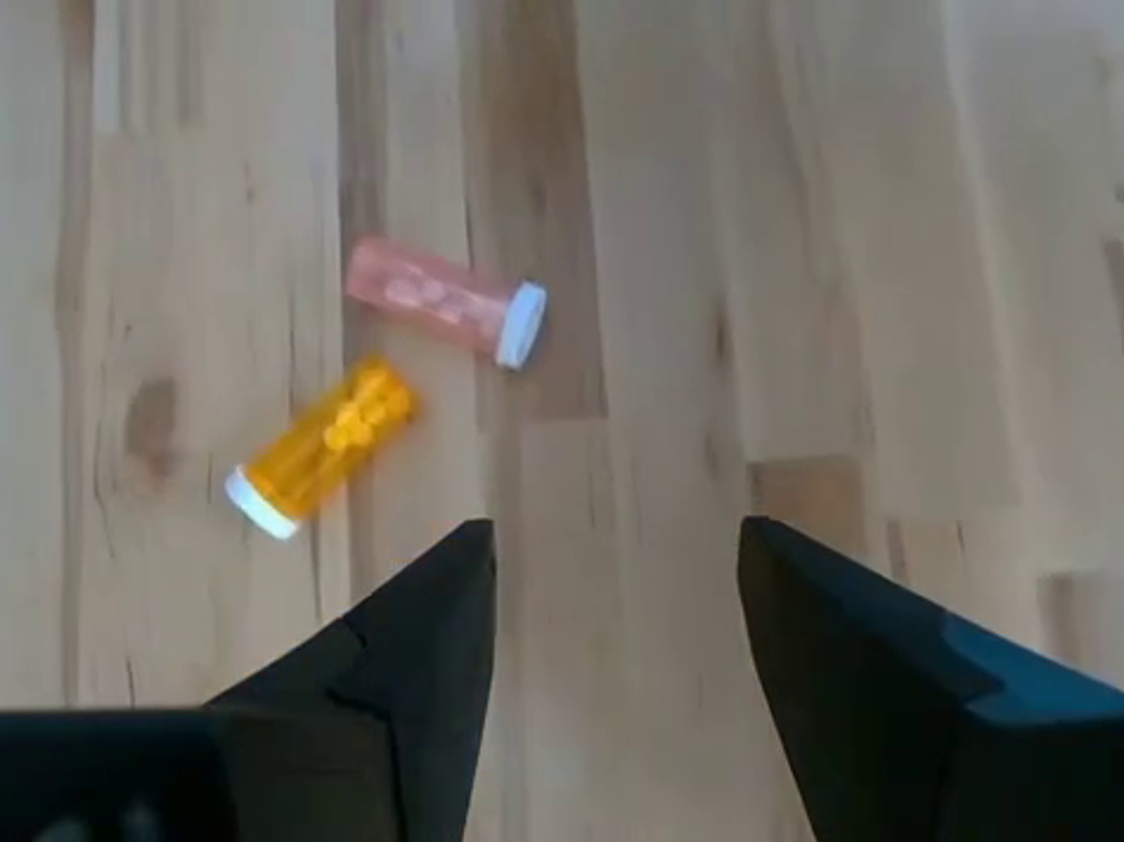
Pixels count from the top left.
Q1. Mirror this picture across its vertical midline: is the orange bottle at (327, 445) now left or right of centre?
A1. right

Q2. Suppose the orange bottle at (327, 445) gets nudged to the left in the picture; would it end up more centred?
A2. no

